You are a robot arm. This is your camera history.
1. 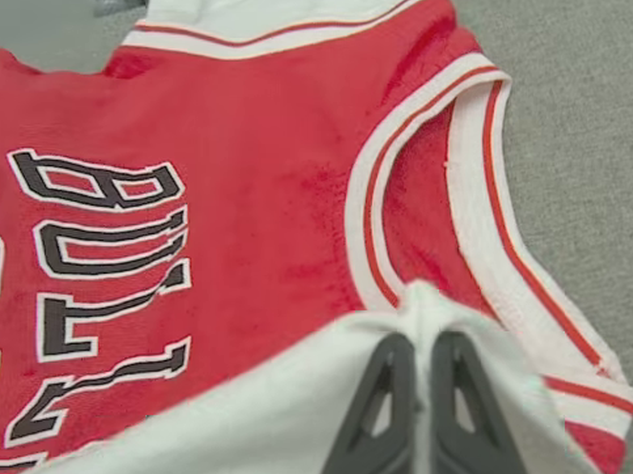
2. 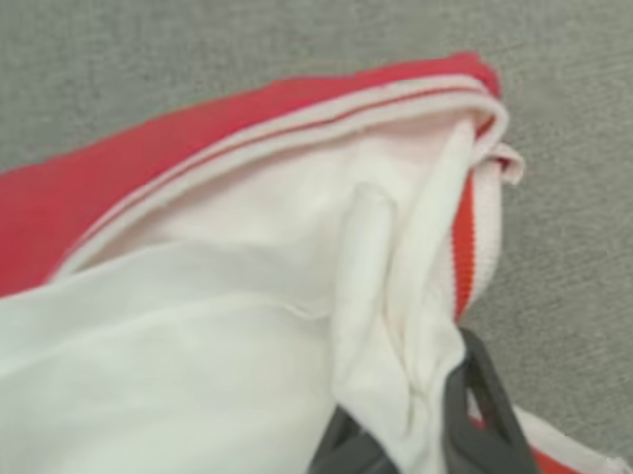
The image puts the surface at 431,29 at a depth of 21.0 centimeters.
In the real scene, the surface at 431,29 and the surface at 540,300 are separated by 9.4 centimeters, point to point.
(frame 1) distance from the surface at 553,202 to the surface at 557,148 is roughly 2.8 centimeters
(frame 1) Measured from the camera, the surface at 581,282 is 21.3 centimeters away.
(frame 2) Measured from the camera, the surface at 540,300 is 18.2 centimeters away.
